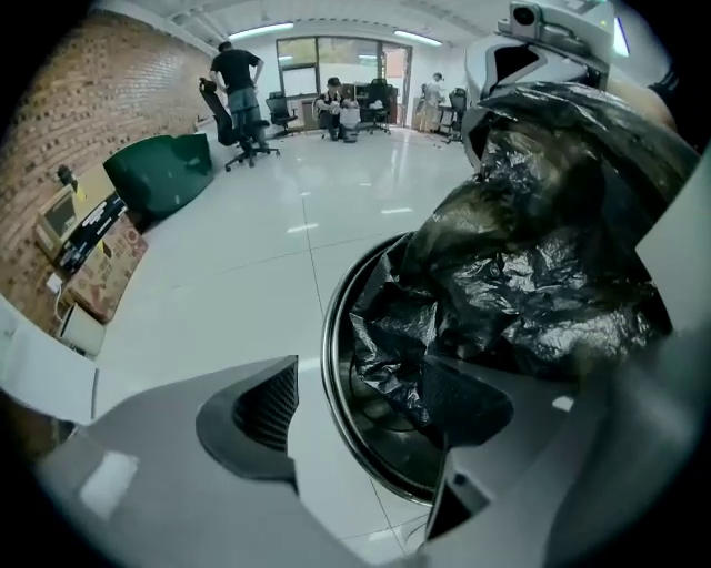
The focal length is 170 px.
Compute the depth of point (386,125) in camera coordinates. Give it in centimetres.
It's about 282.6 cm away.
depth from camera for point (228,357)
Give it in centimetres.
It's 35.3 cm away.
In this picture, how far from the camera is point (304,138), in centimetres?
It's roughly 243.0 cm from the lens.
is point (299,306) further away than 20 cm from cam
yes
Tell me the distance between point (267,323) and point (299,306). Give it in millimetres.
I get 101 mm.
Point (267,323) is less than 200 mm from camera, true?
no
